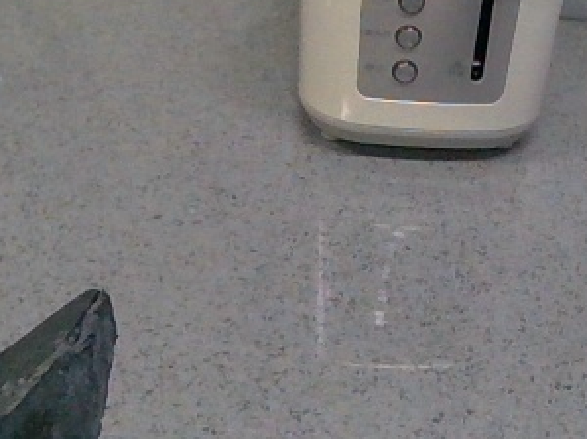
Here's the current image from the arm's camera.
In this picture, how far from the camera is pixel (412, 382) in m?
0.339 m.

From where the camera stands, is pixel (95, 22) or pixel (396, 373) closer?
Pixel (396, 373).

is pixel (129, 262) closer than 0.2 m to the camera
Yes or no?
No.

